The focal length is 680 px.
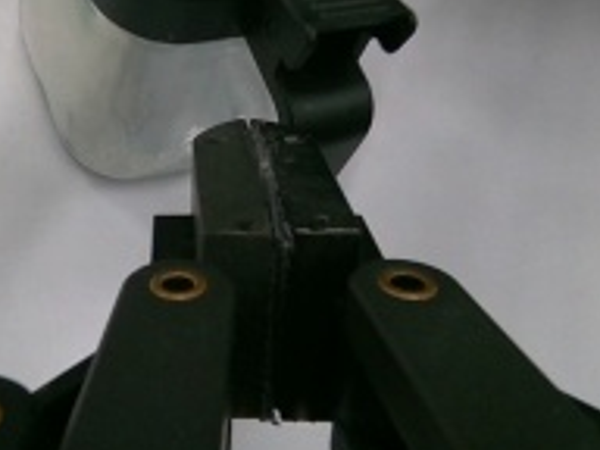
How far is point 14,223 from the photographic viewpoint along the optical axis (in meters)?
0.17

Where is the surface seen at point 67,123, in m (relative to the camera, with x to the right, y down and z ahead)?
(-0.061, -0.027, 0.170)

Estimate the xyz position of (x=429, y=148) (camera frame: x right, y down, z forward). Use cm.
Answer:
(4.1, -2.6, 23.2)

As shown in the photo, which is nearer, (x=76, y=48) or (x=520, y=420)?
(x=520, y=420)

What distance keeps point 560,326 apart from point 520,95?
84mm

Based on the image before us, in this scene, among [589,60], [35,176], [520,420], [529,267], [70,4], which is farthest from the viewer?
[589,60]

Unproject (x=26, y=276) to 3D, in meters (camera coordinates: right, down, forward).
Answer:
(-0.069, 0.013, 0.165)

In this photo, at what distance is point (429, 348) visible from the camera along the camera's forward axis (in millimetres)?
68

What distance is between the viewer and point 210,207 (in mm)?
85

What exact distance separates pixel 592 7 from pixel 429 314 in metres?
0.26

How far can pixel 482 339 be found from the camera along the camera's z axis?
7.1cm

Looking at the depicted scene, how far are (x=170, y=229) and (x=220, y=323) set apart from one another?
0.101ft

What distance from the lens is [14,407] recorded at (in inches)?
2.31

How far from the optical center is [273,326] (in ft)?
0.28

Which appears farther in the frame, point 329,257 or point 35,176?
point 35,176

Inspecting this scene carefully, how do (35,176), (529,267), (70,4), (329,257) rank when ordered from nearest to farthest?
(329,257)
(70,4)
(35,176)
(529,267)

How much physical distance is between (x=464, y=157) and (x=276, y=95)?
5.59 inches

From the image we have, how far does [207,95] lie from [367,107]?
0.181 feet

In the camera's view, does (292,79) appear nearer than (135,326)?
No

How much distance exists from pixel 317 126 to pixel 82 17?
0.201ft

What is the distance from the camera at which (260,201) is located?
0.09 m

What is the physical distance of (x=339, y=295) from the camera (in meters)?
0.09

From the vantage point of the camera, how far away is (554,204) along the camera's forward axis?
243 mm
